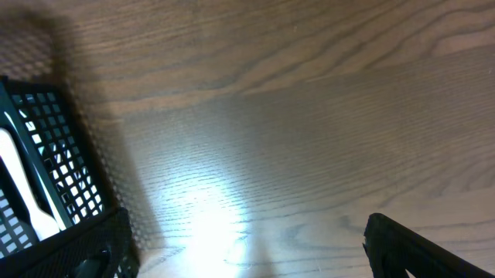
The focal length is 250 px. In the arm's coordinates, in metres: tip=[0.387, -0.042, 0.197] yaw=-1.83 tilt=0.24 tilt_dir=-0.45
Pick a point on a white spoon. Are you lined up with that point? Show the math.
White spoon: pixel (43, 223)
Spot straight below the gripper: (238, 133)
Gap right in the picture ~ -0.242 m
Gap up in the picture ~ -0.112 m
Picture right, in the arm's axes = (cos(yaw), sin(yaw)) = (cos(-1.83), sin(-1.83)) = (-0.256, -0.967)
Picture up, in the arm's axes = (-sin(yaw), cos(yaw)) = (0.967, -0.256)
Move = gap right * picture right + gap up * picture up = -0.242 * (-0.256, -0.967) + (-0.112) * (0.967, -0.256) = (-0.046, 0.263) m
Target = tip + move = (0.387, -0.042) + (-0.046, 0.263) = (0.341, 0.221) m
Length of the move = sqrt((-0.046)**2 + 0.263**2) = 0.267 m
Lined up (within 0.02 m)? 0.267 >= 0.02, so no
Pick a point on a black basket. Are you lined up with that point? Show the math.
Black basket: pixel (35, 110)
Spot straight below the gripper: (238, 133)
Gap right in the picture ~ -0.193 m
Gap up in the picture ~ 0.032 m
Picture right, in the arm's axes = (cos(yaw), sin(yaw)) = (cos(-1.83), sin(-1.83)) = (-0.256, -0.967)
Picture up, in the arm's axes = (-sin(yaw), cos(yaw)) = (0.967, -0.256)
Move = gap right * picture right + gap up * picture up = -0.193 * (-0.256, -0.967) + 0.032 * (0.967, -0.256) = (0.080, 0.178) m
Target = tip + move = (0.387, -0.042) + (0.080, 0.178) = (0.467, 0.136) m
Length of the move = sqrt(0.080**2 + 0.178**2) = 0.195 m
Lined up (within 0.02 m)? 0.195 >= 0.02, so no
